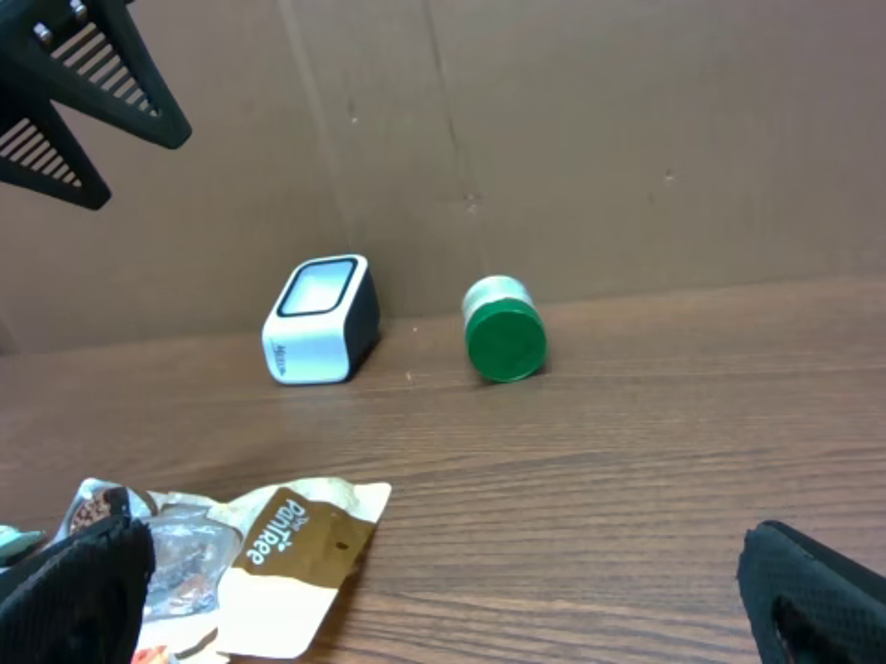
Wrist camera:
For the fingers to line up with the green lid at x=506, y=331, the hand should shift 0.037 m right.
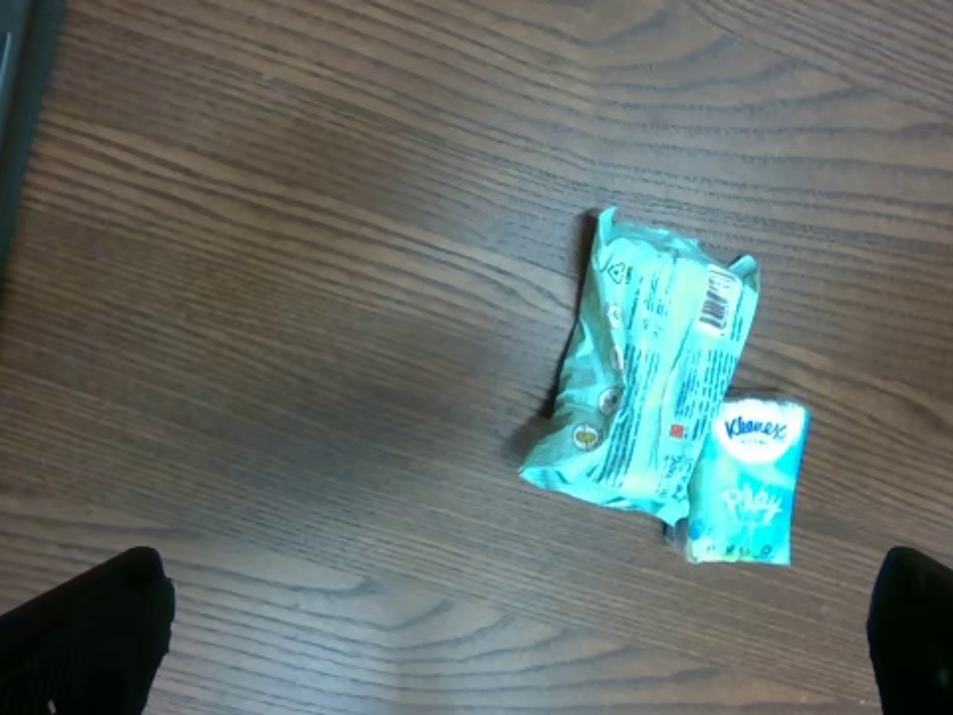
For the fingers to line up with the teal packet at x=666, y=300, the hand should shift 0.074 m right.
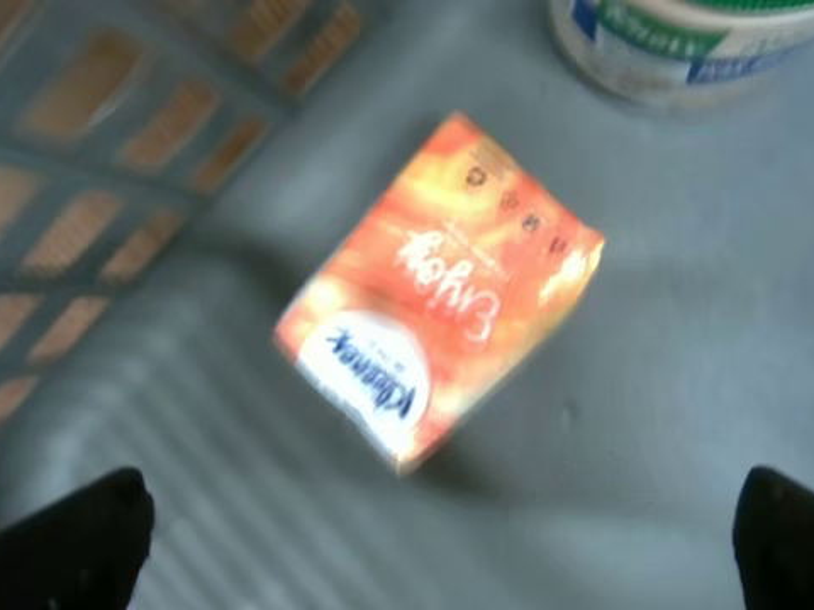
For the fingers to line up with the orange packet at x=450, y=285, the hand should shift 0.009 m right.
